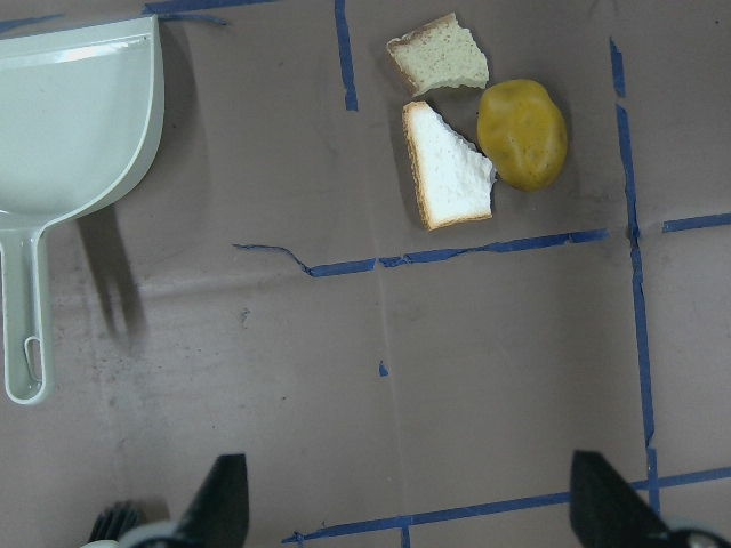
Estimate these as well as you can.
Estimate the distance between the fingertips and the white dustpan at pixel (82, 102). [meters]
=> The straight-line distance between the gripper tips and the white dustpan at pixel (82, 102) is 0.433 metres.
Is moving up or moving down in the wrist cam view what aims the gripper at the bread slice at pixel (452, 176)?
=> In this camera frame, the fingers aim at the bread slice at pixel (452, 176) once they move up.
How deep is the bread slice at pixel (452, 176) relative to the fingertips, in the gripper's pointing direction (meters)?
=> The bread slice at pixel (452, 176) lies ahead of the gripper tips, along the gripper axis, by 0.306 metres.
I need to center on the bread slice at pixel (452, 176). Shift left or right?
=> In the photo, the bread slice at pixel (452, 176) is found to the right of the gripper.
